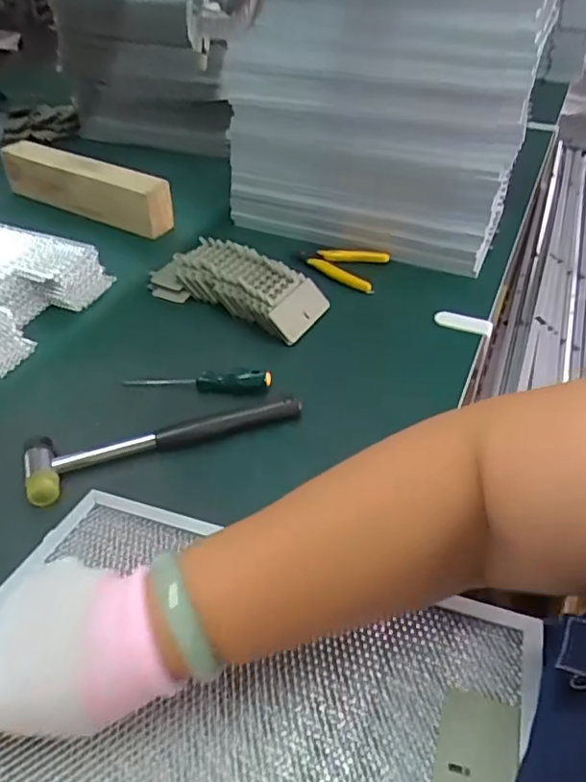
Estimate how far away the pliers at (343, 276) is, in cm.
73.5
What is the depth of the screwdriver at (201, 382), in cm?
56.7
